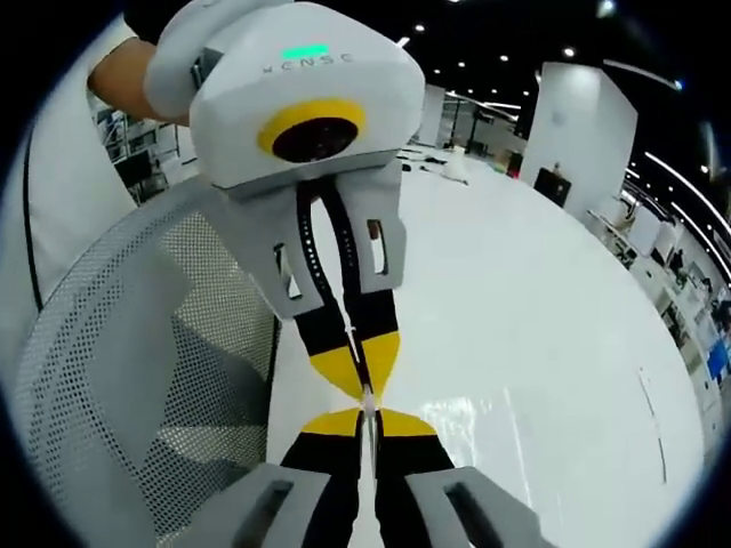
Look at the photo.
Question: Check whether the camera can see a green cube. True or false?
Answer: False.

